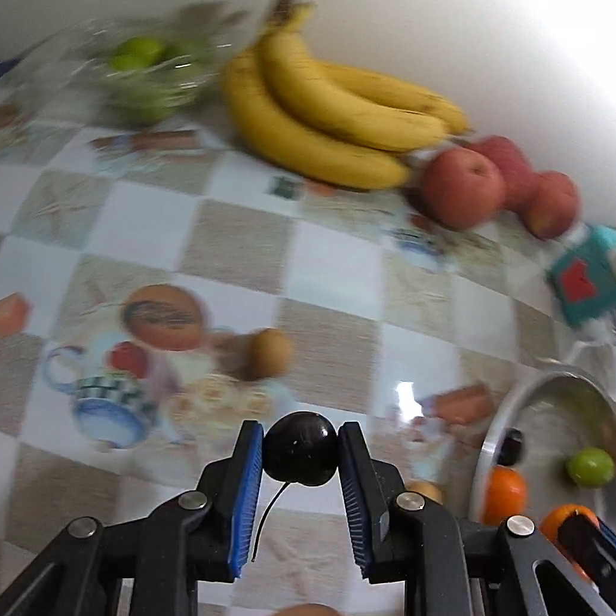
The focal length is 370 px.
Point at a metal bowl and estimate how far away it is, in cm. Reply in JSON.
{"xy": [560, 411], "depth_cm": 25.4}
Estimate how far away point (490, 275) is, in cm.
28.8
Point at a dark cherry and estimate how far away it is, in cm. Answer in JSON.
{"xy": [301, 443], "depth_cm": 11.3}
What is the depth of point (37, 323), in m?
0.182
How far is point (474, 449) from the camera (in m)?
0.226
